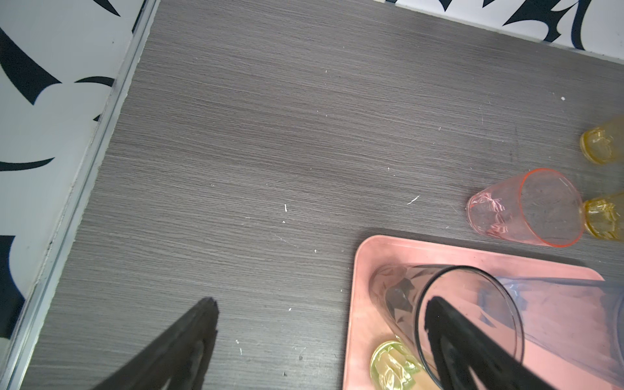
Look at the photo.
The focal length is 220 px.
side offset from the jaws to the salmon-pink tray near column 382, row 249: Right 3 in
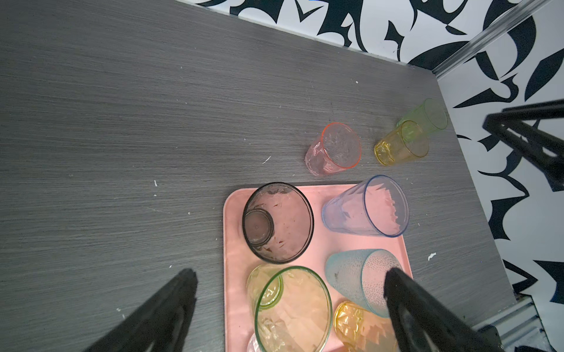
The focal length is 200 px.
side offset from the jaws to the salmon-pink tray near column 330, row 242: Right 3 in
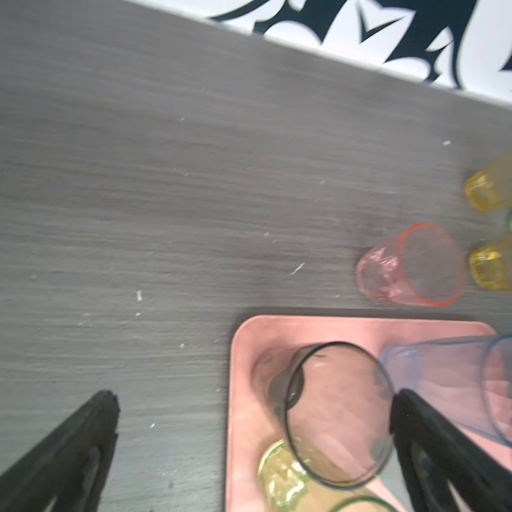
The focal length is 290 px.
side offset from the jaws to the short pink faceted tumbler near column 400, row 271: Right 6 in
